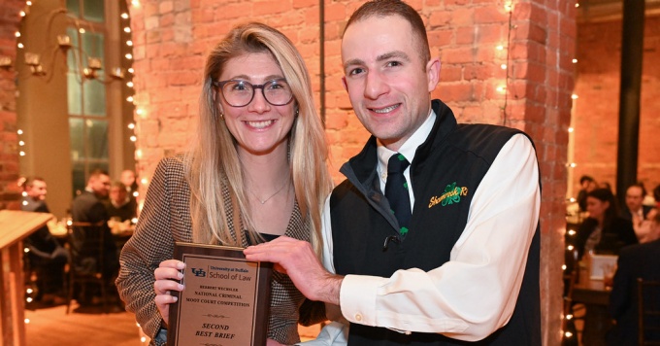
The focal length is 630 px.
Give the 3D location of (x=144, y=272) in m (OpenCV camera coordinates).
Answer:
(-0.61, 0.33, 2.08)

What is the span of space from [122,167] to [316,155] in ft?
38.3

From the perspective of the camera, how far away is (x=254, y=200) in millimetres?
2125

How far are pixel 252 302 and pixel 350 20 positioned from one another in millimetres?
828

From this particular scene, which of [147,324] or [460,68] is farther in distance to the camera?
[460,68]

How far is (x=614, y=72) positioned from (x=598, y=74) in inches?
11.6

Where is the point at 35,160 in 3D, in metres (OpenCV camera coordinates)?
(-5.13, -0.21, 10.97)

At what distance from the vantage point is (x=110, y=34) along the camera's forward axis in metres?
11.2

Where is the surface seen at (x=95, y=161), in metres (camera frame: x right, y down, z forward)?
(-4.60, -0.22, 12.38)

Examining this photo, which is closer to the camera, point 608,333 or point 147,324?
point 147,324

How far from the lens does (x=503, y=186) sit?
1531 mm

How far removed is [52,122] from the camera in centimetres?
1114

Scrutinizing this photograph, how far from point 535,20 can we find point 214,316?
99.1 inches

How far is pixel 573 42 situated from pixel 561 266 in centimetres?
137

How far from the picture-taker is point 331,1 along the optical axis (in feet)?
12.8

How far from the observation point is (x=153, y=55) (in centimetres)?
457

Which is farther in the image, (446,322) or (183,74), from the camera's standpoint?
(183,74)

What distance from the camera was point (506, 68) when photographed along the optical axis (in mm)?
3408

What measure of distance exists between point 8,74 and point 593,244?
605cm

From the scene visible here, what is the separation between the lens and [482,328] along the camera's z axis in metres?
1.46

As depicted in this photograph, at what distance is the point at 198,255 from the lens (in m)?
1.74

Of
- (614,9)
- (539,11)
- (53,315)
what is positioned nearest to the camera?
(539,11)

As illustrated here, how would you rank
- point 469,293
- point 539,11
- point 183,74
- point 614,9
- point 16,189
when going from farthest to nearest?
1. point 614,9
2. point 16,189
3. point 183,74
4. point 539,11
5. point 469,293
